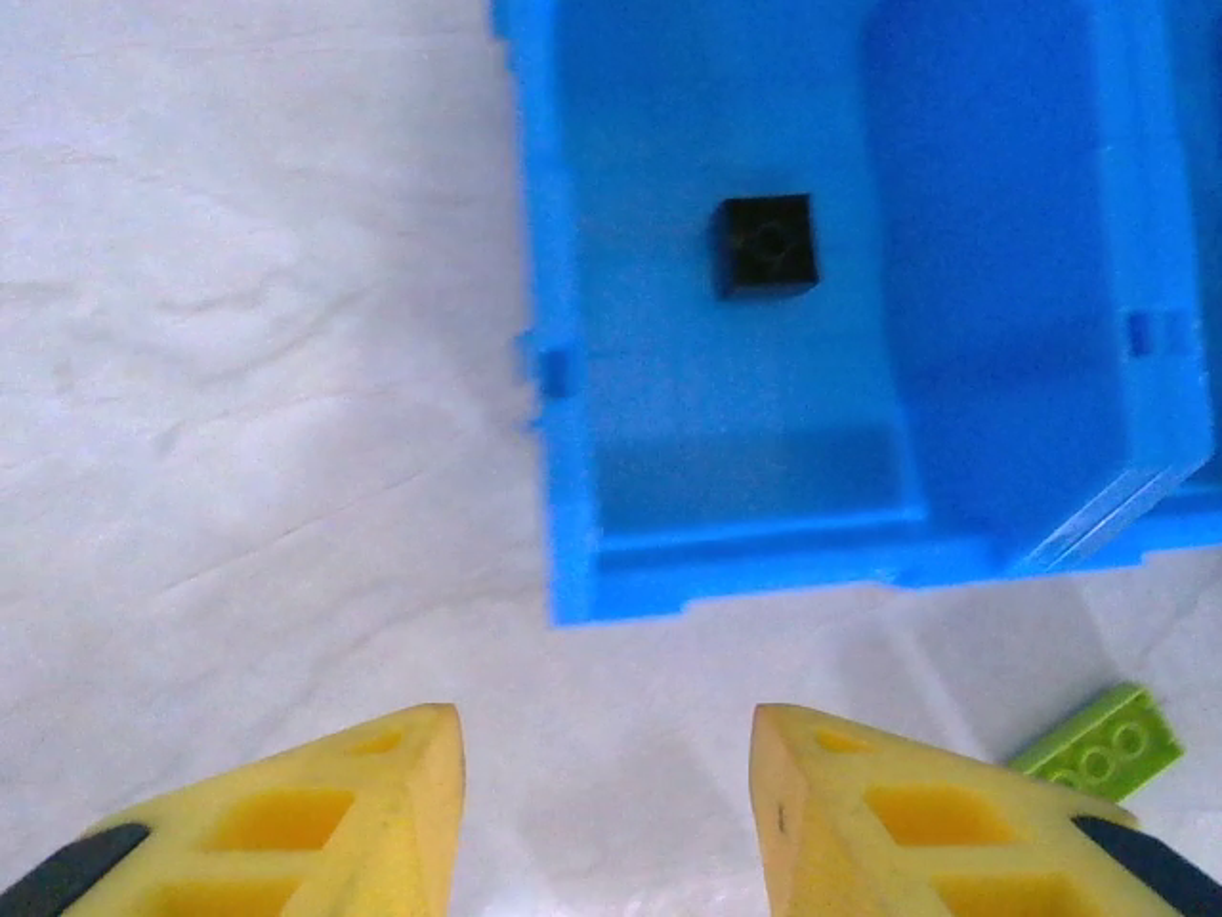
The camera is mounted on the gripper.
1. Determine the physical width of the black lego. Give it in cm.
3.4cm
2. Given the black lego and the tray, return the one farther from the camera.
the black lego
